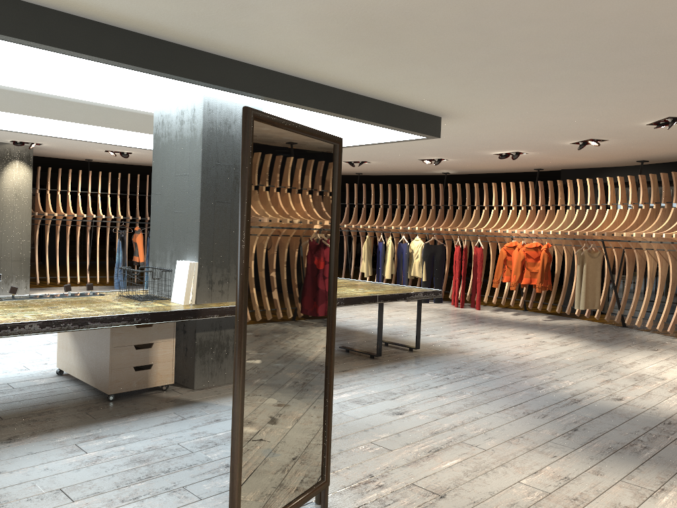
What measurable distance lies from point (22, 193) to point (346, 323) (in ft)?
21.5

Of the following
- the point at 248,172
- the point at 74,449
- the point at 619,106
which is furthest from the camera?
the point at 619,106

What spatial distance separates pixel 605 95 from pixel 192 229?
399cm

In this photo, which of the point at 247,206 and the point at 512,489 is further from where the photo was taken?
the point at 512,489

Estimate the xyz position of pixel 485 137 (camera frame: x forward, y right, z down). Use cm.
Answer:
(804, 202, -146)

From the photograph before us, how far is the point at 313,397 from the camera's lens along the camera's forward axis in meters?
2.86

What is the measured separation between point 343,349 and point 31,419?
3.63 metres

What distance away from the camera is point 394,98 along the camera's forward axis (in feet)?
19.4

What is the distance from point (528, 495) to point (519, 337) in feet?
17.6

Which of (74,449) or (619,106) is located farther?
(619,106)

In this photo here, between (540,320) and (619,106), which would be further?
(540,320)

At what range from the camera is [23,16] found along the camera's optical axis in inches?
144

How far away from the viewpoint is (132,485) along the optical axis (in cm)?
318

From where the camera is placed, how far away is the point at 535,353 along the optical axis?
7225 mm

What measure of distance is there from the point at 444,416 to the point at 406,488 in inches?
54.9

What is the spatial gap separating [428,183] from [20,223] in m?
10.8

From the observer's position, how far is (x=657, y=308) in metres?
9.16

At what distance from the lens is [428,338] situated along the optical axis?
26.2 ft

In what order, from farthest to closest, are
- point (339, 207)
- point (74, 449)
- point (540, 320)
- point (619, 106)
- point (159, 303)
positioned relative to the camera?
1. point (540, 320)
2. point (619, 106)
3. point (159, 303)
4. point (74, 449)
5. point (339, 207)

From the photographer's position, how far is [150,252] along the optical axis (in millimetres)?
5656

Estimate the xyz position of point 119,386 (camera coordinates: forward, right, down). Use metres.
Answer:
(4.68, -1.74, 1.14)

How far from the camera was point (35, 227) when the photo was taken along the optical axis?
12279 millimetres

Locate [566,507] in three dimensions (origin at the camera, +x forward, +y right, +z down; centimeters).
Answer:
(312, 121, 140)
